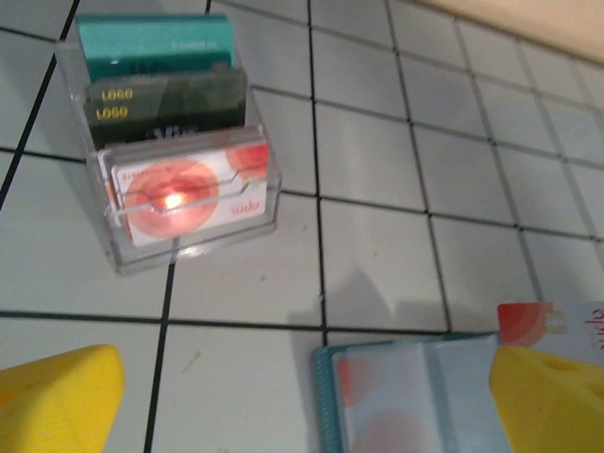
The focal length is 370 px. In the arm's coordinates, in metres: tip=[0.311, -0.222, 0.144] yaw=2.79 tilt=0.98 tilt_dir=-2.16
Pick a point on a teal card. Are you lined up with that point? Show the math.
Teal card: at (156, 45)
Spot straight below the gripper: (220, 395)
Error right in the image ≈ -0.066 m
Error up in the image ≈ 0.177 m
Image right, in the arm's axes = (cos(yaw), sin(yaw)) = (cos(2.79), sin(2.79)) = (-0.939, 0.344)
Image up, in the arm's axes = (-sin(yaw), cos(yaw)) = (-0.344, -0.939)
Move = error right × image right + error up × image up = -0.066 × (-0.939, 0.344) + 0.177 × (-0.344, -0.939) = (0.001, -0.189) m
New position = tip + move = (0.311, -0.222) + (0.001, -0.189) = (0.312, -0.411) m
Distance to move = √(0.001² + (-0.189)²) = 0.189 m
Lined up (within 0.02 m)? 0.189 ≥ 0.02, so no
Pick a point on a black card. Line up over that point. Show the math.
Black card: at (170, 109)
Spot straight below the gripper: (220, 395)
Error right in the image ≈ -0.052 m
Error up in the image ≈ 0.146 m
Image right, in the arm's axes = (cos(yaw), sin(yaw)) = (cos(2.79), sin(2.79)) = (-0.939, 0.344)
Image up, in the arm's axes = (-sin(yaw), cos(yaw)) = (-0.344, -0.939)
Move = error right × image right + error up × image up = -0.052 × (-0.939, 0.344) + 0.146 × (-0.344, -0.939) = (-0.001, -0.155) m
New position = tip + move = (0.311, -0.222) + (-0.001, -0.155) = (0.310, -0.377) m
Distance to move = √((-0.001)² + (-0.155)²) = 0.155 m
Lined up before moving (within 0.02 m)? 0.155 ≥ 0.02, so no
